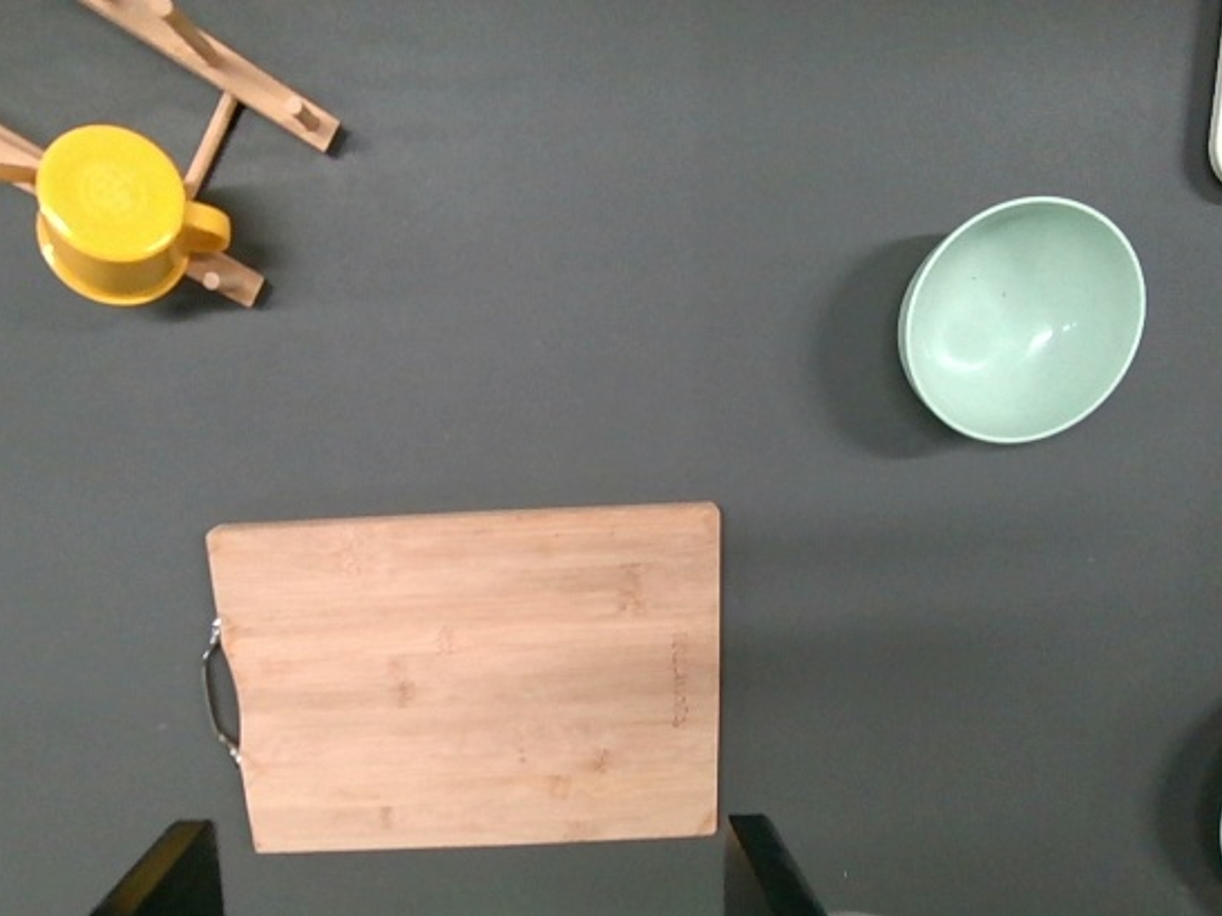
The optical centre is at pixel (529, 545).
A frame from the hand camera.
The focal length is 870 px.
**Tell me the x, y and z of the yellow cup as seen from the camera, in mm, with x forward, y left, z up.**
[420, 201, 158]

